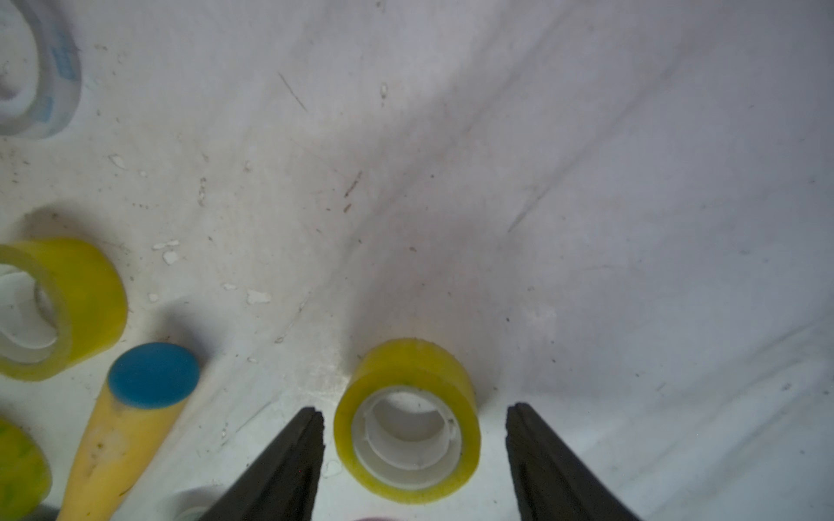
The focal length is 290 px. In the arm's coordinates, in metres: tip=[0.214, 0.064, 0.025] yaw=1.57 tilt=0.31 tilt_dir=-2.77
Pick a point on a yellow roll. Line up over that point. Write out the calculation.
Yellow roll: at (406, 431)
Spot straight below the gripper: (418, 390)
Offset right in the image ≈ -0.004 m
Offset up in the image ≈ -0.014 m
Image right, in the arm's axes = (cos(yaw), sin(yaw)) = (cos(1.57), sin(1.57)) = (0.001, 1.000)
Image up, in the arm's axes = (-sin(yaw), cos(yaw)) = (-1.000, 0.001)
Move = offset right * image right + offset up * image up = -0.004 * (0.001, 1.000) + (-0.014) * (-1.000, 0.001) = (0.014, -0.004) m
New position = tip + move = (0.214, 0.064) + (0.014, -0.004) = (0.228, 0.060) m
Length of the move = sqrt(0.014^2 + (-0.004)^2) = 0.015 m
Already lined up (within 0.02 m)? 0.015 < 0.02, so yes
